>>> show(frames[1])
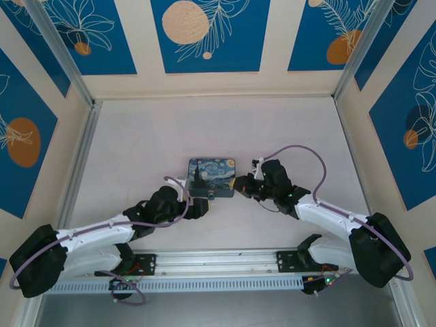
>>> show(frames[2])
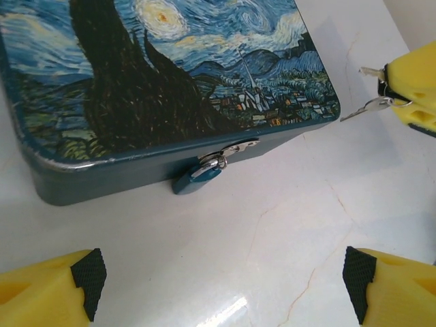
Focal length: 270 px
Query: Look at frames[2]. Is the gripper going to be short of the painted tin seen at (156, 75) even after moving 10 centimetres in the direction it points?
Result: nope
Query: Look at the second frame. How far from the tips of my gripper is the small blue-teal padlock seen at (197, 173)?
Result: about 6.4 centimetres
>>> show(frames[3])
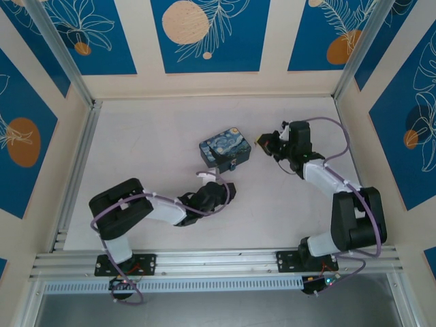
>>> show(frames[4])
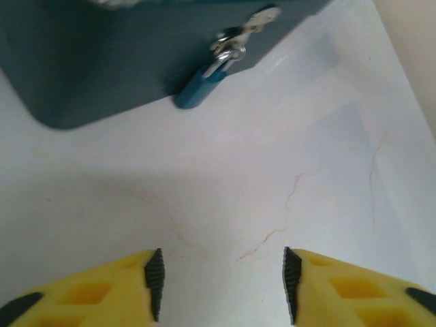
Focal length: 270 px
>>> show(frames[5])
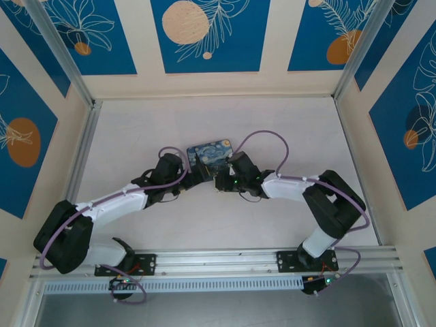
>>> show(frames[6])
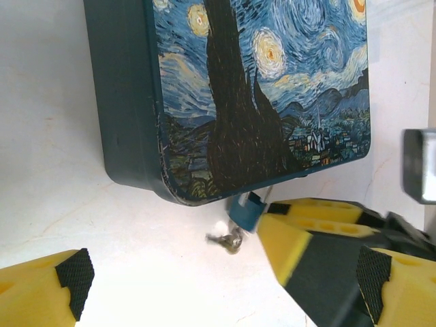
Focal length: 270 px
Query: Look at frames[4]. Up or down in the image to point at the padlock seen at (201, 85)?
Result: up
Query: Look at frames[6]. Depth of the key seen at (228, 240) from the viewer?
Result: about 20.9 centimetres
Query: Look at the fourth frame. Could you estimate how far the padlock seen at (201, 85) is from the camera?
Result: about 14.2 centimetres
